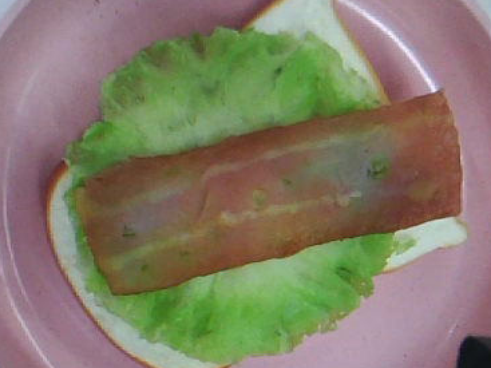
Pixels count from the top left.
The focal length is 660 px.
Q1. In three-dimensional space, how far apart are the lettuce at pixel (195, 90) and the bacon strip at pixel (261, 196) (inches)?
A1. Looks like 1.6 in.

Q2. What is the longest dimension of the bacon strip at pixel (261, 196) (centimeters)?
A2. Estimated 12.7 cm.

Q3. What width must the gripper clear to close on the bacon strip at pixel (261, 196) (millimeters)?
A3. Around 43 mm across.

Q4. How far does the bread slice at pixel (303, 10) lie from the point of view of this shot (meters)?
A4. That's 0.226 m.

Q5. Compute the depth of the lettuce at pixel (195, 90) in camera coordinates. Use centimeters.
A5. 22.1 cm from the camera.

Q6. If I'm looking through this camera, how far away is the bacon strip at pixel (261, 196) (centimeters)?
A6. Close to 21.8 cm.

